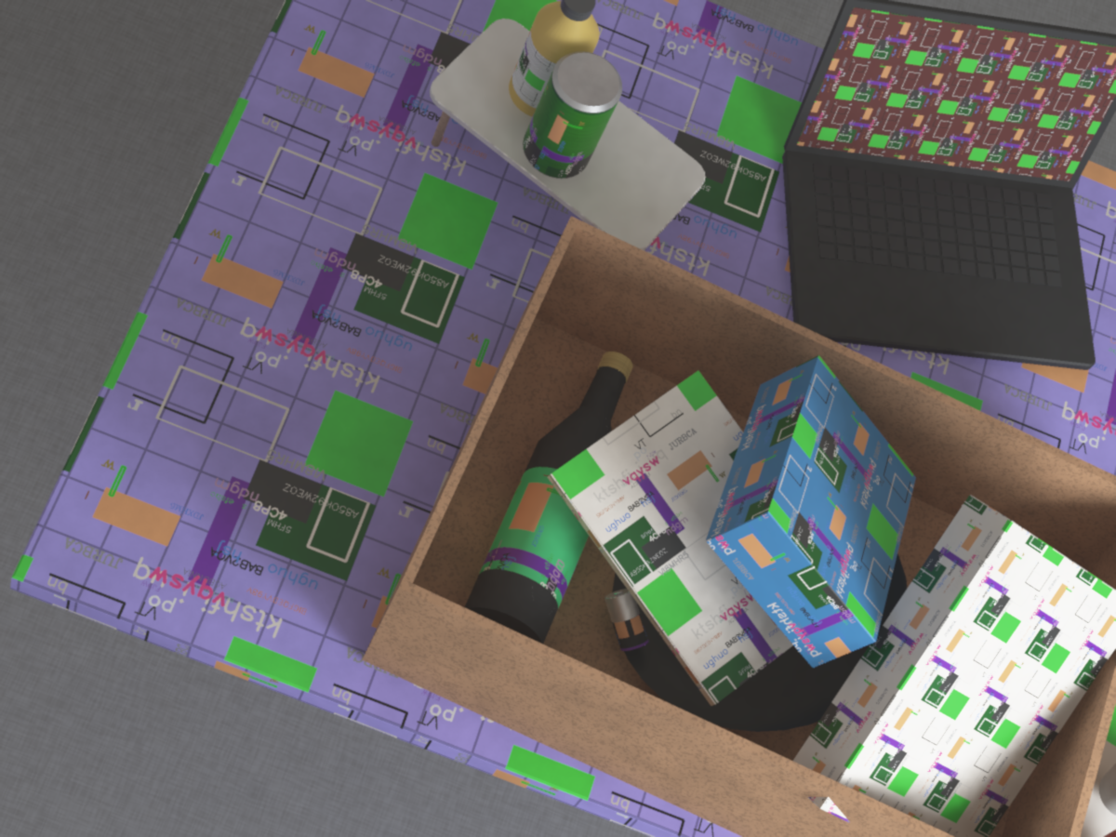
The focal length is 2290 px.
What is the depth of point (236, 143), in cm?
219.0
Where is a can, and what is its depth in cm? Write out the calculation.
Position in the image: (572, 114)
Edges: (540, 100), (604, 130)
Span in pixels = √((604 - 540)² + (130 - 100)²) = 71 px
Actual span ≈ 6.5 cm
Distance = focal length · actual span / span in pixels = 2290 · 6.5 / 71 = 209.6 cm
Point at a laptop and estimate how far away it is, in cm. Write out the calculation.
Position in the image: (947, 183)
Edges: (928, 352), (966, 12)
Span in pixels = √((966 - 928)² + (352 - 12)²) = 342 px
Actual span ≈ 33.4 cm
Distance = focal length · actual span / span in pixels = 2290 · 33.4 / 342 = 223.6 cm
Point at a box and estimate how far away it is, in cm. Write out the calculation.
Position in the image: (814, 512)
Edges: (745, 427), (885, 603)
Span in pixels = √((885 - 745)² + (603 - 427)²) = 225 px
Actual span ≈ 19.5 cm
Distance = focal length · actual span / span in pixels = 2290 · 19.5 / 225 = 198.5 cm
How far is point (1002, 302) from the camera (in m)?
2.320
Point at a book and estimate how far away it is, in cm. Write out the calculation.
Position in the image: (664, 527)
Edges: (623, 424), (785, 650)
Span in pixels = √((785 - 623)² + (650 - 424)²) = 278 px
Actual span ≈ 24.1 cm
Distance = focal length · actual span / span in pixels = 2290 · 24.1 / 278 = 198.5 cm
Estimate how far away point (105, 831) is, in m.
2.758
